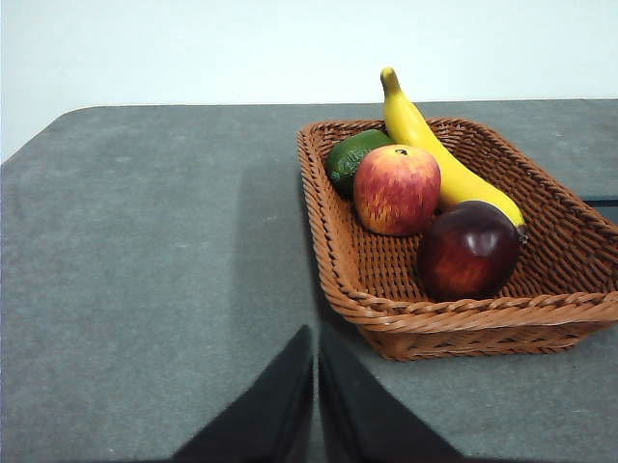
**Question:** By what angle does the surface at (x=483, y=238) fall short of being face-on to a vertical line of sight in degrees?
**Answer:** 40°

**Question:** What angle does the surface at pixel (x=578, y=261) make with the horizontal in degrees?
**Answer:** 67°

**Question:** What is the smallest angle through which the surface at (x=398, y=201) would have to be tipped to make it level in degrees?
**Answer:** 87°

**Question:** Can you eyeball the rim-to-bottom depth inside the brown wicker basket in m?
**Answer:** 0.054 m

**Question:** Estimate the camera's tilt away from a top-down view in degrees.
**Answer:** 57°

